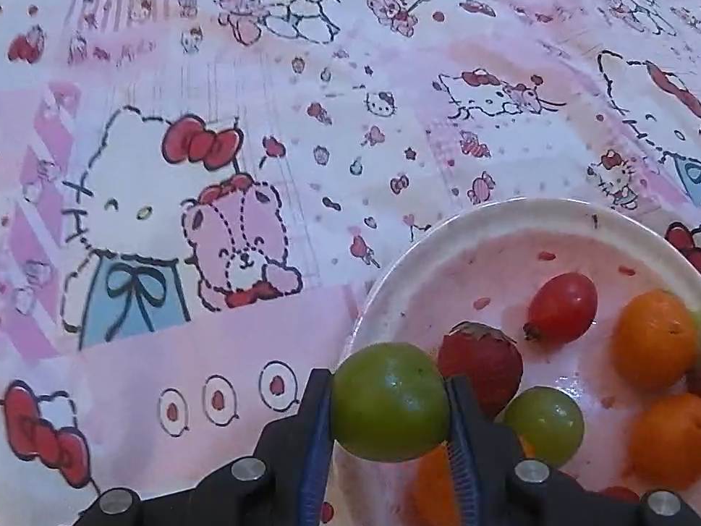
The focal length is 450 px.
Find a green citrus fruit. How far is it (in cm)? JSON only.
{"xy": [391, 404], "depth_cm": 10.1}
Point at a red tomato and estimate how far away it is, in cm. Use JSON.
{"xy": [563, 307], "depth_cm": 17.8}
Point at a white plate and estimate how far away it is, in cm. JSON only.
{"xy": [499, 251], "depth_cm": 19.3}
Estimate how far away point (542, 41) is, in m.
0.276
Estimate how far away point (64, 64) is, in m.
0.199
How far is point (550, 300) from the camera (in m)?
0.179
